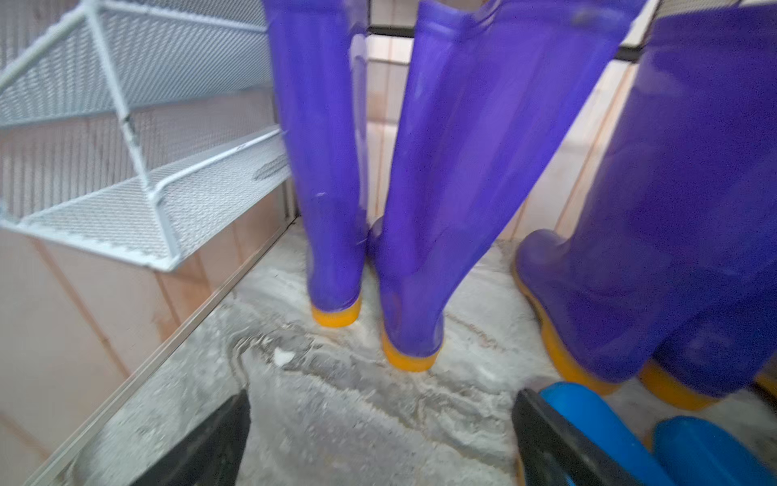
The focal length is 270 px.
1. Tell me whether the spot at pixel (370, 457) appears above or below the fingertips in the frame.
Below
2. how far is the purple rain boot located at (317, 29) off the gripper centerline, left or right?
3.3 centimetres left
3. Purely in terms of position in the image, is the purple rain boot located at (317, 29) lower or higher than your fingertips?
Higher
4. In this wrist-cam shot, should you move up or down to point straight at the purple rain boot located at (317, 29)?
Up
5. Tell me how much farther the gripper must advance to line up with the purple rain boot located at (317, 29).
11.0 centimetres
